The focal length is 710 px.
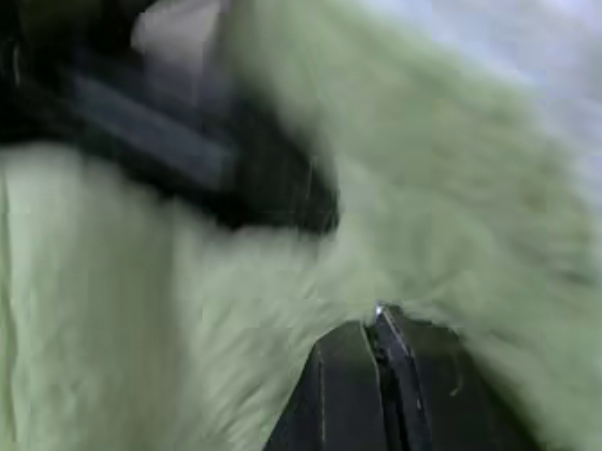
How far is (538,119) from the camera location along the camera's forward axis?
0.078 meters

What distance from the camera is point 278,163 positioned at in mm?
114

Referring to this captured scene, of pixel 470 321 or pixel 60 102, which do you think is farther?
pixel 60 102

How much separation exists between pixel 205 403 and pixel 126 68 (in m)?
0.071

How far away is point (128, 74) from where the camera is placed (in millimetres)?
131

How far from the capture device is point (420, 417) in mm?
66

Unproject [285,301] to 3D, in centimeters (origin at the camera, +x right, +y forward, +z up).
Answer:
(-0.2, 10.0, -1.1)

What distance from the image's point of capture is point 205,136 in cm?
11.6

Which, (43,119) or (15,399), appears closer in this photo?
(15,399)

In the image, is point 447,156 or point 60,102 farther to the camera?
point 60,102

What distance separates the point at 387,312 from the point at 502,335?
0.042ft

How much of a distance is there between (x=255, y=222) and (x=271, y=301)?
0.052ft

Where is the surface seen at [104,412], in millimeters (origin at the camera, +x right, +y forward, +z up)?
(-24, 83, -23)

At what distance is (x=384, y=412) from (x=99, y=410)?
3.6 centimetres

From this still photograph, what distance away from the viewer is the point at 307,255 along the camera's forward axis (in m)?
0.105

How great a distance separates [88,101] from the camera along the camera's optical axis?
0.124 m

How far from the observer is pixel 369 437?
66 millimetres

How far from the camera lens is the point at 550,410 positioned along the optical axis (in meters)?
0.071

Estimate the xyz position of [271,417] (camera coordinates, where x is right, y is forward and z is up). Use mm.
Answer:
(-3, 84, -23)

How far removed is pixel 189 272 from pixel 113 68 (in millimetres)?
45
